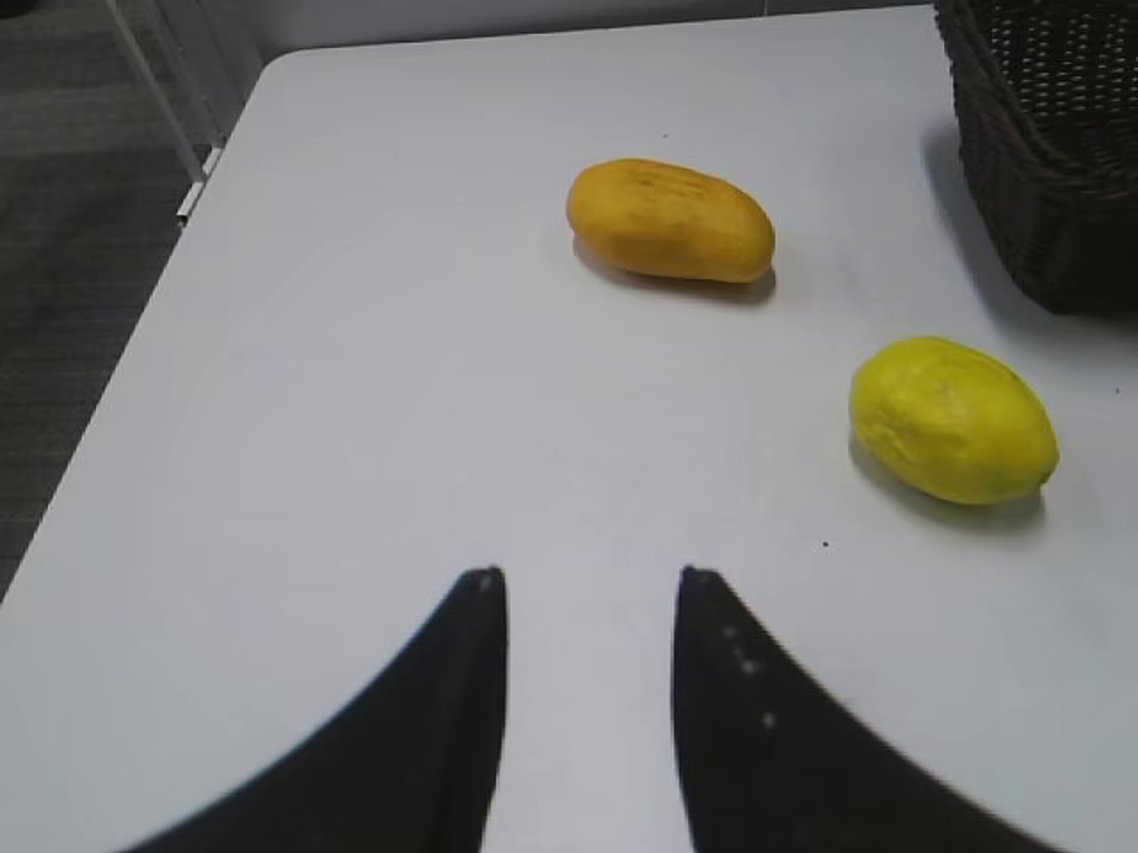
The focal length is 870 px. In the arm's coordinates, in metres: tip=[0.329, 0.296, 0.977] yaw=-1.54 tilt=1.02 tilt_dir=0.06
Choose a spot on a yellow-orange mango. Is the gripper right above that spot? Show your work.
Yellow-orange mango: at (671, 221)
Spot straight below the gripper: below the image
Gap right in the image ~ 0.036 m
Gap up in the image ~ 0.281 m
Image right, in the arm's axes = (cos(yaw), sin(yaw)) = (cos(-1.54), sin(-1.54)) = (0.031, -1.000)
Image up, in the arm's axes = (-sin(yaw), cos(yaw)) = (1.000, 0.031)
Move = gap right * image right + gap up * image up = 0.036 * (0.031, -1.000) + 0.281 * (1.000, 0.031) = (0.282, -0.027) m
New position = tip + move = (0.329, 0.296) + (0.282, -0.027) = (0.611, 0.269) m
Length of the move = sqrt(0.282**2 + (-0.027)**2) = 0.283 m
Lined up (within 0.02 m)? 0.283 >= 0.02, so no
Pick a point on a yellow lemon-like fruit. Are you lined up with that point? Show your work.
Yellow lemon-like fruit: at (952, 422)
Spot straight below the gripper: below the image
Gap right in the image ~ 0.132 m
Gap up in the image ~ 0.150 m
Image right, in the arm's axes = (cos(yaw), sin(yaw)) = (cos(-1.54), sin(-1.54)) = (0.031, -1.000)
Image up, in the arm's axes = (-sin(yaw), cos(yaw)) = (1.000, 0.031)
Move = gap right * image right + gap up * image up = 0.132 * (0.031, -1.000) + 0.150 * (1.000, 0.031) = (0.154, -0.127) m
New position = tip + move = (0.329, 0.296) + (0.154, -0.127) = (0.483, 0.169) m
Length of the move = sqrt(0.154**2 + (-0.127)**2) = 0.200 m
Lined up (within 0.02 m)? 0.200 >= 0.02, so no
